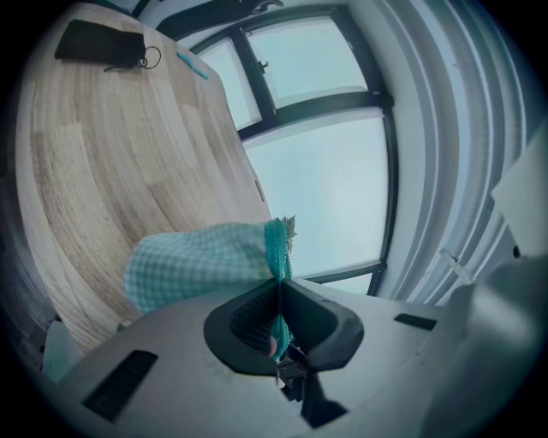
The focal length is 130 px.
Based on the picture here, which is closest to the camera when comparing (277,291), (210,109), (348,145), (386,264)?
(277,291)

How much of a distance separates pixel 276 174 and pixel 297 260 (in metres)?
0.966

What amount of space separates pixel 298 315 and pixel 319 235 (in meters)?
1.233

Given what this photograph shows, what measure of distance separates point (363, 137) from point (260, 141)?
78.5 centimetres

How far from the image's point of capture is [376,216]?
41.26 inches

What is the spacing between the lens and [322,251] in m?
1.321

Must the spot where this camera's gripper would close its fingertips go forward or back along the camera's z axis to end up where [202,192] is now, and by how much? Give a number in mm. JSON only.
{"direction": "forward", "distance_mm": 170}

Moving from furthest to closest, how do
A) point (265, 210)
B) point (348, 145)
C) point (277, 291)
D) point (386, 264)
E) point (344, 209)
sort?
point (386, 264) > point (344, 209) > point (348, 145) > point (265, 210) > point (277, 291)

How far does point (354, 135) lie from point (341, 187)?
42.4 centimetres

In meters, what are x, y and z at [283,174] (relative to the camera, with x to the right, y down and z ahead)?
(0.062, -0.350, 1.003)

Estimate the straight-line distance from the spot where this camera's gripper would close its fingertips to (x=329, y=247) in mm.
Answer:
1326

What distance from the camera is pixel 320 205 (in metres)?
1.088

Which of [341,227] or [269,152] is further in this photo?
[341,227]

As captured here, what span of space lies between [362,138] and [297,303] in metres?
1.154

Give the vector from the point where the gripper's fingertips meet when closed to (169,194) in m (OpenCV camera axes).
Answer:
(-0.201, -0.095, 0.085)

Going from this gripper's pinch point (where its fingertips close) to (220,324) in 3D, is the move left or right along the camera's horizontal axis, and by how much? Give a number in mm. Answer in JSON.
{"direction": "left", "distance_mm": 34}

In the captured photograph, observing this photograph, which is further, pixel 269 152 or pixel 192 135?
pixel 269 152

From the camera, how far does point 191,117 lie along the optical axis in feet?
0.856

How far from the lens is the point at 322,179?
981mm

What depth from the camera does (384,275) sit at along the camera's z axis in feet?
4.090

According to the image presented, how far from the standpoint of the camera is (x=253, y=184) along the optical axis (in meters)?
0.603

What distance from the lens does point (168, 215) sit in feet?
0.611

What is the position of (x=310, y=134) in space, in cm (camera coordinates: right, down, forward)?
(25.0, -60.7, 83.5)

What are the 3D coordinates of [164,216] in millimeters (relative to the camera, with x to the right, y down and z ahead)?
(-188, -3, 179)

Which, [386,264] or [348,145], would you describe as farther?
[386,264]

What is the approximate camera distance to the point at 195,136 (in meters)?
0.276

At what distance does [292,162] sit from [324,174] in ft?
0.870
